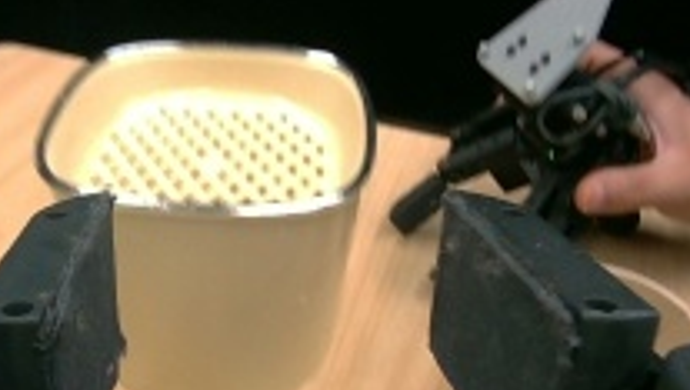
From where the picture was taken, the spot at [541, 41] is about 39.6 centimeters away.
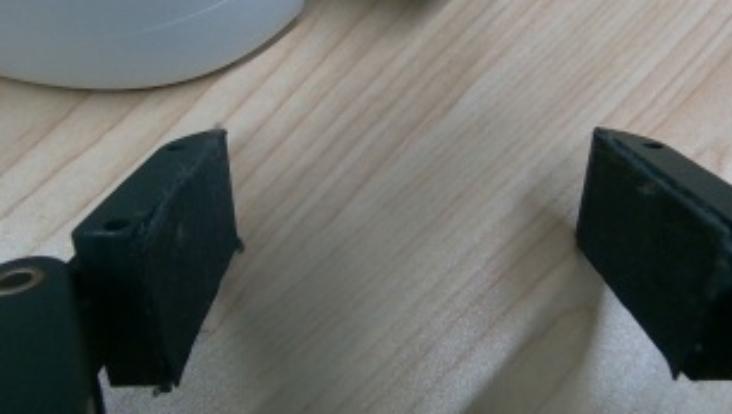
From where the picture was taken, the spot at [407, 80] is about 11.9 centimeters away.
